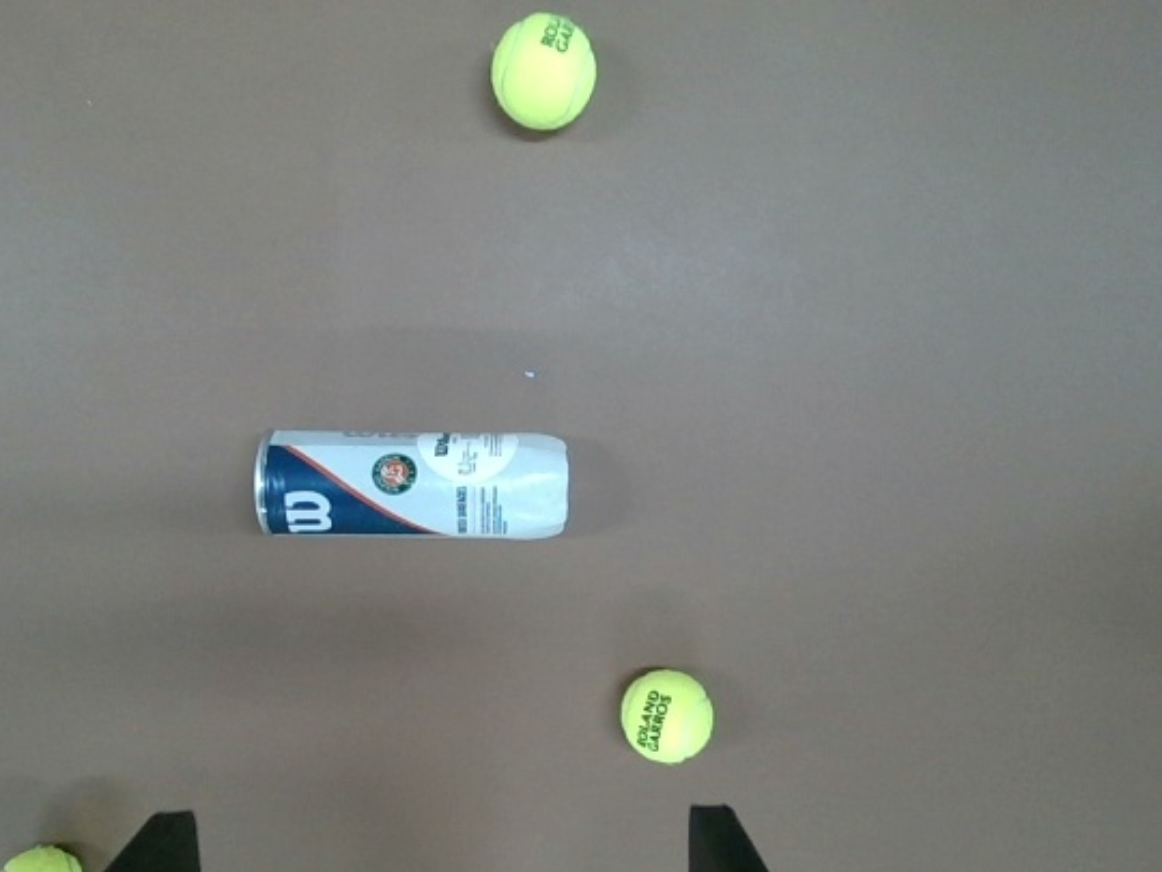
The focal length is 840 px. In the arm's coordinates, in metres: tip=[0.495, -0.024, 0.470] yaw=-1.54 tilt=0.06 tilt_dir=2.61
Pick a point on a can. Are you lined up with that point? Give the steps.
Can: pixel (326, 483)
Where the gripper would land: (497, 507)
Error right in the image ≈ -0.114 m
Error up in the image ≈ 0.019 m
Image right, in the arm's axes = (cos(yaw), sin(yaw)) = (cos(-1.54), sin(-1.54)) = (0.031, -1.000)
Image up, in the arm's axes = (-sin(yaw), cos(yaw)) = (1.000, 0.031)
Move = error right × image right + error up × image up = -0.114 × (0.031, -1.000) + 0.019 × (1.000, 0.031) = (0.015, 0.115) m
Goal = tip + move = (0.495, -0.024) + (0.015, 0.115) = (0.510, 0.091) m
Length of the move = √(0.015² + 0.115²) = 0.116 m
Lined up (within 0.02 m)? 0.116 ≥ 0.02, so no
